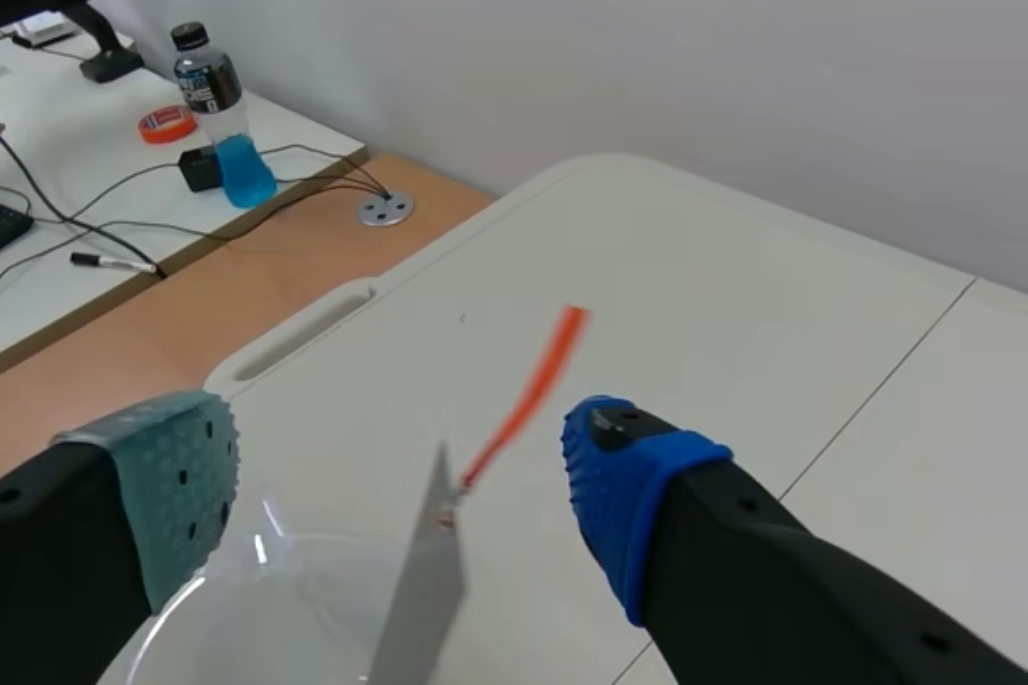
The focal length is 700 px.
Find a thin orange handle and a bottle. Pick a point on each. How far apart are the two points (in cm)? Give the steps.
Thin orange handle: at (572, 319), depth ≈ 40.5 cm
Bottle: at (208, 79), depth ≈ 80.4 cm
Difference in the image plane ≈ 48.8 cm
Depth difference = 80.4 - 40.5 = 39.9 cm
Total distance = √(difference in the image plane² + depth difference²) = √(48.8² + 39.9²) = 63.0 cm
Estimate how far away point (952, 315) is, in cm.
36.6
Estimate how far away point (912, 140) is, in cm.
48.5
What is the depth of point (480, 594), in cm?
30.3
